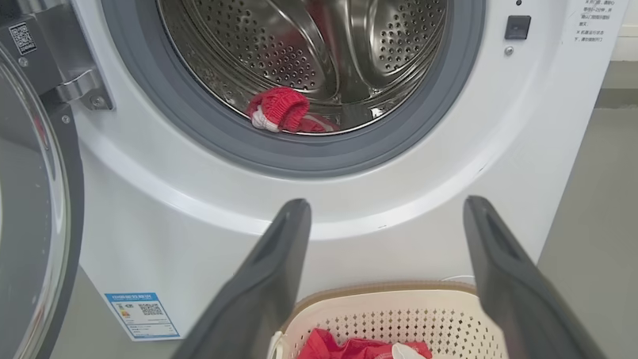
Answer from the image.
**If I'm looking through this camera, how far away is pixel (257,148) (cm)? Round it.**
44 centimeters

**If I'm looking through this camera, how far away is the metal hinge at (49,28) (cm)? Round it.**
35 centimeters

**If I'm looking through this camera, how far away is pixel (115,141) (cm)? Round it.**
44 centimeters

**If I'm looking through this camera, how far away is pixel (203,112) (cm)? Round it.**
43 centimeters

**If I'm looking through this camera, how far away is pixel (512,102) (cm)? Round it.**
38 centimeters

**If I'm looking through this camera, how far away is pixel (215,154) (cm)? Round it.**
45 centimeters

